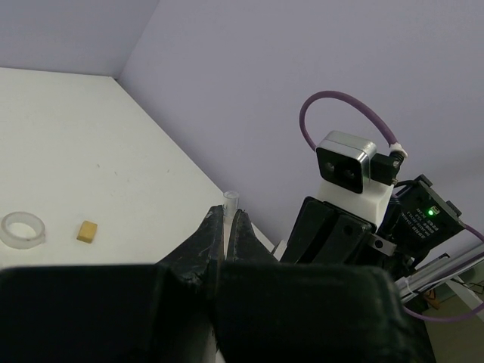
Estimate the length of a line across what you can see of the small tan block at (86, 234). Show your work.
Real size ≈ 3.3 cm
Endpoints: (84, 241), (90, 222)
Apparent size = √((90 − 84)² + (241 − 222)²) = 20 px
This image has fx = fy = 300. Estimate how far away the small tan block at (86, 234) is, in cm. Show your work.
Distance = focal length × real size / apparent size = 300 × 3.3 / 20 = 49.5 cm
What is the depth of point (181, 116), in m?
0.873
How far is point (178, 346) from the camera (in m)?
0.055
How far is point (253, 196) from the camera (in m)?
0.856
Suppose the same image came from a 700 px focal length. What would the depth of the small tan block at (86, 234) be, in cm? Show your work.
Distance = focal length × real size / apparent size = 700 × 3.3 / 20 = 115.5 cm
